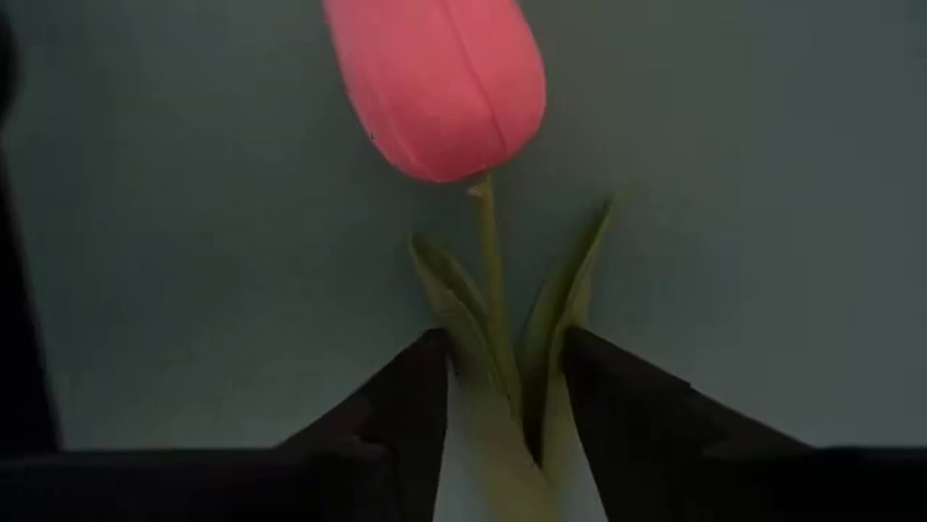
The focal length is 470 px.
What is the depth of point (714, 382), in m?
0.121
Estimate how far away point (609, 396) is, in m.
0.079
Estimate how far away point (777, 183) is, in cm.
10.7
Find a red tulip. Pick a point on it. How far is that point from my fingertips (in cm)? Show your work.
Where the fingertips would meet: pixel (509, 347), depth ≈ 11.0 cm
Red tulip: pixel (438, 79), depth ≈ 6.9 cm
Ahead = object depth - fingertip depth = 6.9 - 11.0 = -4.1 cm
Right of the fingertips ≈ -1.4 cm
Down from the fingertips ≈ -4.7 cm
Total distance = √(ahead² + right² + down²) = √((-4.1)² + (-1.4)² + (-4.7)²) = 6.4 cm
